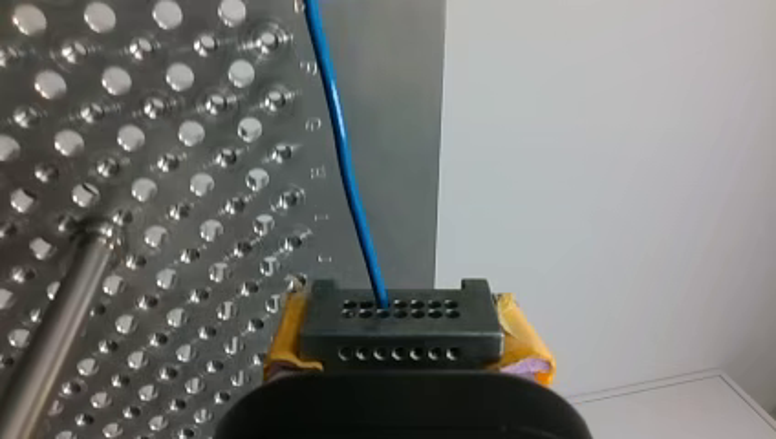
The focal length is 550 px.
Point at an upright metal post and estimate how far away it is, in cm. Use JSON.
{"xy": [50, 337], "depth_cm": 15.7}
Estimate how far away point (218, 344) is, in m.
0.24
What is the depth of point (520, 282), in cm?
113.0
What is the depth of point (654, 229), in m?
1.13
